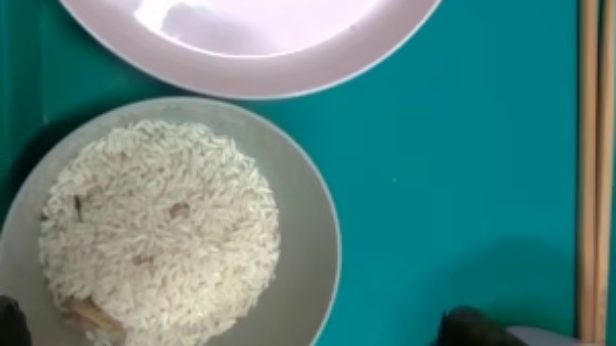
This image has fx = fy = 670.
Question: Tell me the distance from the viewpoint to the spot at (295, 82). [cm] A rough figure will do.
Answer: 27 centimeters.

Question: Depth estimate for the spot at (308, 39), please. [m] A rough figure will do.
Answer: 0.27 meters.

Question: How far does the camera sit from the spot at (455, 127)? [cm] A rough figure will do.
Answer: 31 centimeters.

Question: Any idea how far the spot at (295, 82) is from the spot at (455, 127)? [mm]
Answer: 87 millimeters.

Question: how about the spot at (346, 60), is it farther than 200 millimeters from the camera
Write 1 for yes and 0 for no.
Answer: 1

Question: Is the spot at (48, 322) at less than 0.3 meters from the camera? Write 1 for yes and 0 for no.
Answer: 1

